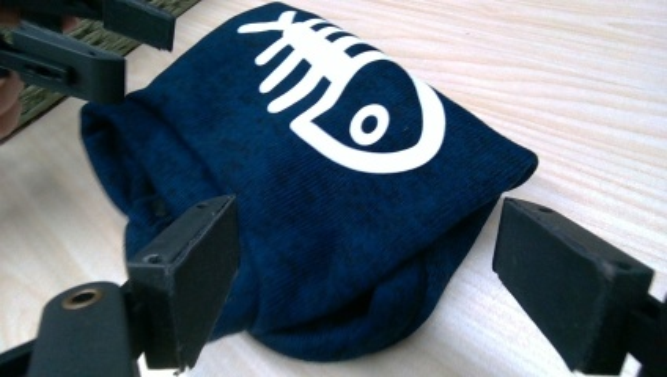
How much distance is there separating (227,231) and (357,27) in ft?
0.815

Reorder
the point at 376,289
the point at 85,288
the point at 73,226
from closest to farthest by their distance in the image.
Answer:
the point at 85,288 < the point at 376,289 < the point at 73,226

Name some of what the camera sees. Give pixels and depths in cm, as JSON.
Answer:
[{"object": "garment", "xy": [331, 206], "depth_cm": 15.1}]

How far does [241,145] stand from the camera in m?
0.173

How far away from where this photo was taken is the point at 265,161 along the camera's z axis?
16.4cm

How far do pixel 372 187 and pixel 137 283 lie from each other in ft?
0.350

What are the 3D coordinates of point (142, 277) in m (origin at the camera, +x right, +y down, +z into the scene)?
(-0.034, 0.016, 0.060)

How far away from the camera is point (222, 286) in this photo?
82 millimetres

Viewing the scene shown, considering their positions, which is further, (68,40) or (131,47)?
(131,47)

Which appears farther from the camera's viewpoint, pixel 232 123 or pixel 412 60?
pixel 412 60

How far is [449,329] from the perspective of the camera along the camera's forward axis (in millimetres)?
149

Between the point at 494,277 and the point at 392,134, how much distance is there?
8.1 centimetres

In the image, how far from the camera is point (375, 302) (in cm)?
13.6

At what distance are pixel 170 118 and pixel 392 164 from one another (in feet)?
0.421

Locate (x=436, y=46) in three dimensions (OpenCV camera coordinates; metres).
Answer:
(0.076, -0.104, 0.249)

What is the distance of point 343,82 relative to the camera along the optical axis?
6.94 inches

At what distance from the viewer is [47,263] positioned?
0.215 m

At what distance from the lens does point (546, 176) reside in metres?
0.177
